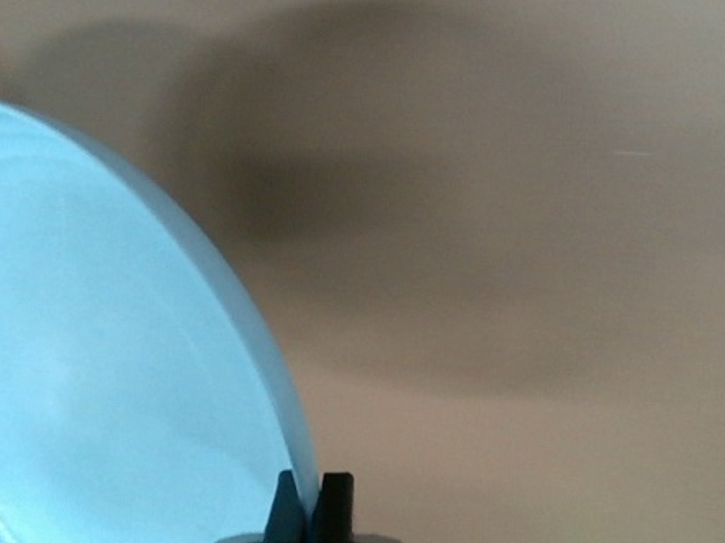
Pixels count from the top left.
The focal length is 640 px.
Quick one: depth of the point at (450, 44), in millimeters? 235 mm
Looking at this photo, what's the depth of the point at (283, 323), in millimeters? 338 mm
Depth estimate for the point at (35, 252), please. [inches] 7.4 in
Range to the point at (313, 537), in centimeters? 13.4 cm
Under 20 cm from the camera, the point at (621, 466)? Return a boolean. False
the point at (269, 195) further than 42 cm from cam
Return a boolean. False
